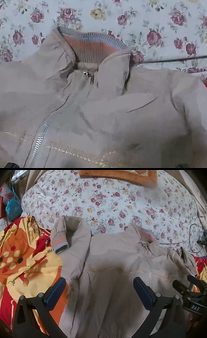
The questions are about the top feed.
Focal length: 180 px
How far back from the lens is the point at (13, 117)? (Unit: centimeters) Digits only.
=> 22.1
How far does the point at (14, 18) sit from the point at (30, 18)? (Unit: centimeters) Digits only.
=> 4.0
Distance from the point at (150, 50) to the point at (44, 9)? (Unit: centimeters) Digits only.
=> 21.2
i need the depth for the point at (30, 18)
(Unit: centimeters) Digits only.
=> 32.4
